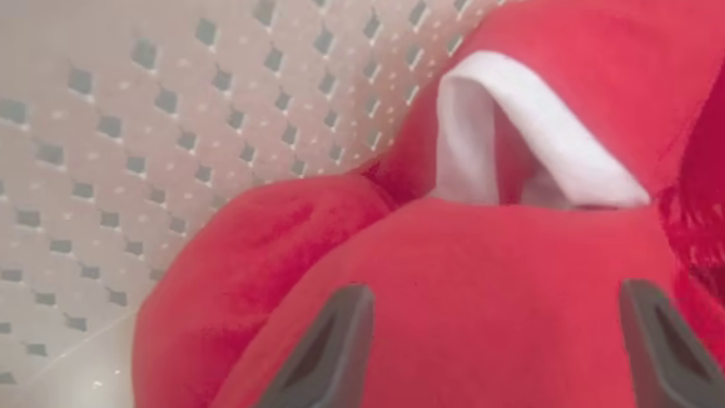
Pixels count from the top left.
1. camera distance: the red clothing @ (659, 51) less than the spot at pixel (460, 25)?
Yes.
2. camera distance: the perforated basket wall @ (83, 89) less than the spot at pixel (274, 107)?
Yes.
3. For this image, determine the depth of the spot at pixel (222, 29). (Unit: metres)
It's about 0.160 metres away.
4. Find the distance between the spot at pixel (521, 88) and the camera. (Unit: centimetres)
The camera is 14.3 centimetres from the spot at pixel (521, 88).
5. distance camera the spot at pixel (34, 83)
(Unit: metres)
About 0.146 metres.
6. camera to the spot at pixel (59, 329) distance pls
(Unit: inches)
Maybe 8.3 inches.
